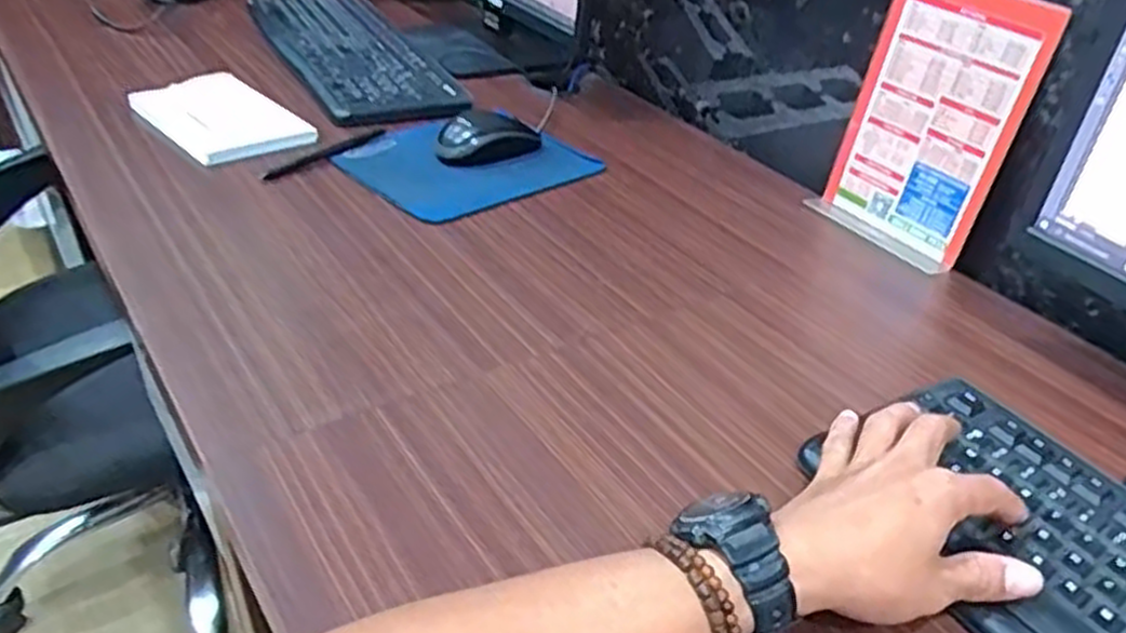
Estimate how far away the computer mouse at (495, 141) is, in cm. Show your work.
Opposite edges: (434, 147), (541, 135)
Physical size: about 10.2 cm
Size in the image = sqrt((541 - 434)^2 + (147 - 135)^2) = 108 px
Focal length: about 830 px
Distance from the camera = focal length * physical size / size in the image = 830 * 10.2 / 108 = 78.4 cm
